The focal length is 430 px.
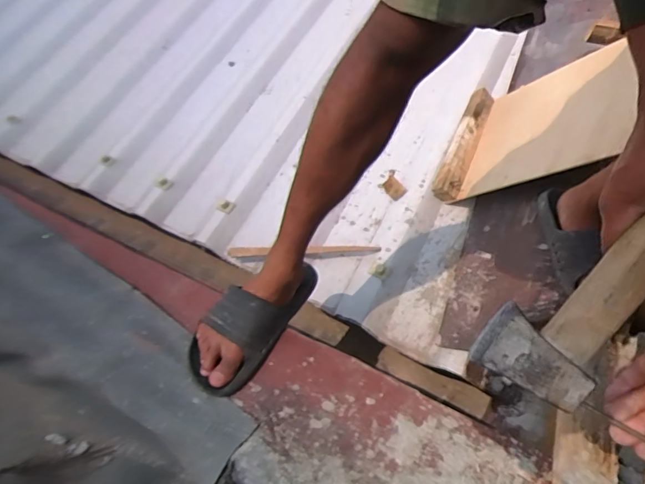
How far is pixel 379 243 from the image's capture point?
1010mm

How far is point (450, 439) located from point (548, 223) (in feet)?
1.385

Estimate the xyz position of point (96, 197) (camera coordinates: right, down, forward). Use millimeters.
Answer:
(-757, -148, 1435)

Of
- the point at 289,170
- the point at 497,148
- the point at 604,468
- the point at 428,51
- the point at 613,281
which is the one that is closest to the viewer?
the point at 613,281

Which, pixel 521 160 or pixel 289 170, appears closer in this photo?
pixel 521 160

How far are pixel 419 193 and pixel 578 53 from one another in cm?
65.9

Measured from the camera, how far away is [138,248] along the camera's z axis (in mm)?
1317

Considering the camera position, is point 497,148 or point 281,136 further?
point 281,136

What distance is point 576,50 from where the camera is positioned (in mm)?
1212

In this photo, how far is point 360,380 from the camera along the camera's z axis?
629 millimetres

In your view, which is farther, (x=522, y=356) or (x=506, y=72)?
(x=506, y=72)

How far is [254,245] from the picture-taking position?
1088mm

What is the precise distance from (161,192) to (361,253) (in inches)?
22.85

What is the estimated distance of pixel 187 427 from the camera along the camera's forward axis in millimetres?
591

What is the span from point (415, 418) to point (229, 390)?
0.263m

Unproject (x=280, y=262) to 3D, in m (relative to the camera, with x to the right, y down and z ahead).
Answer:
(-0.063, 0.031, 0.649)

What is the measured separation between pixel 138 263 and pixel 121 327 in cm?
18.6

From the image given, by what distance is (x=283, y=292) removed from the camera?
66.3 centimetres

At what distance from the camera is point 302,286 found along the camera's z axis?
0.728m

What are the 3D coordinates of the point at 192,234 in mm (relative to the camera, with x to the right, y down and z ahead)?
(-354, -21, 1163)

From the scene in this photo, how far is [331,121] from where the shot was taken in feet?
1.746

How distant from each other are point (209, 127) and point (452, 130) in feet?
2.361

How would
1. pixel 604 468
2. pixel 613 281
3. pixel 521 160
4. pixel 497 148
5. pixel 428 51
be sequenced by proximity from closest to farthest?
pixel 613 281, pixel 428 51, pixel 604 468, pixel 521 160, pixel 497 148
